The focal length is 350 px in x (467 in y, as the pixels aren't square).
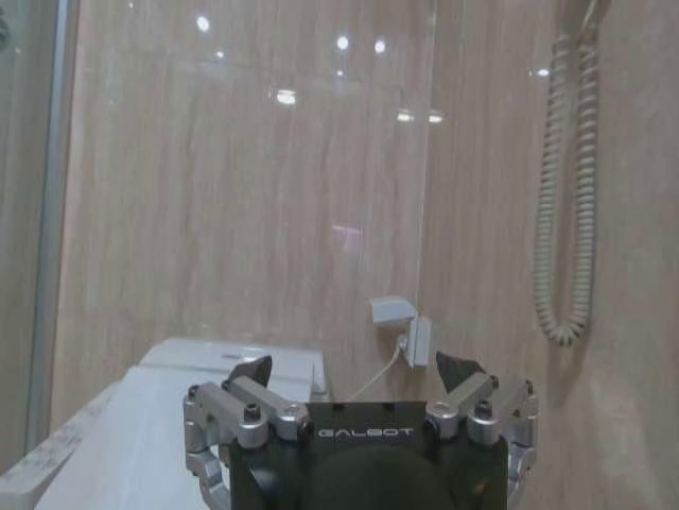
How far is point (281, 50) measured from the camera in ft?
3.352

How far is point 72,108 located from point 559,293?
48.41 inches

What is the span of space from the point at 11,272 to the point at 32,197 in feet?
0.512

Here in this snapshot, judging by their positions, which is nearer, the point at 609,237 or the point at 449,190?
the point at 609,237

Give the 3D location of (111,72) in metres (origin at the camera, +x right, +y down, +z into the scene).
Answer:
(-0.671, -0.412, 0.987)

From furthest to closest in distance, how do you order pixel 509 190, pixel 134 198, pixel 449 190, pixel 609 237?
pixel 134 198 > pixel 449 190 > pixel 509 190 > pixel 609 237

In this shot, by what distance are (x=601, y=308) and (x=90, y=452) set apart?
730mm

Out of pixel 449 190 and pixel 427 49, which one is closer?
pixel 449 190

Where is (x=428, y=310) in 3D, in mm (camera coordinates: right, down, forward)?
(227, 97, 911)

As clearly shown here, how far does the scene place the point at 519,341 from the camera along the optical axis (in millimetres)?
477

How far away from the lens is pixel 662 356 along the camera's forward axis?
27.1 cm

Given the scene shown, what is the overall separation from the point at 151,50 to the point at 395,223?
812 millimetres

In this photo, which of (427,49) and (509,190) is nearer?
(509,190)

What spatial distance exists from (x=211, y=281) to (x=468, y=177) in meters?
0.704

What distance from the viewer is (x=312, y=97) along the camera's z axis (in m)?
1.019

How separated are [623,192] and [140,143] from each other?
109.1 centimetres

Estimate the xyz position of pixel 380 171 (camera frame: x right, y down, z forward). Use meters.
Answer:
(0.112, -0.200, 1.014)

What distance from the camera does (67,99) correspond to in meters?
0.971

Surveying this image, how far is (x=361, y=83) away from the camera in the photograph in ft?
3.379

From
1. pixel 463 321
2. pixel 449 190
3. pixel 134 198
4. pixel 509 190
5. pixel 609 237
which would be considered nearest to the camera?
pixel 609 237

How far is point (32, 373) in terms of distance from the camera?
905 mm

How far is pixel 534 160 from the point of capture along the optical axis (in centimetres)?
47.6

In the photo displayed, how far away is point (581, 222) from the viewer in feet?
1.151
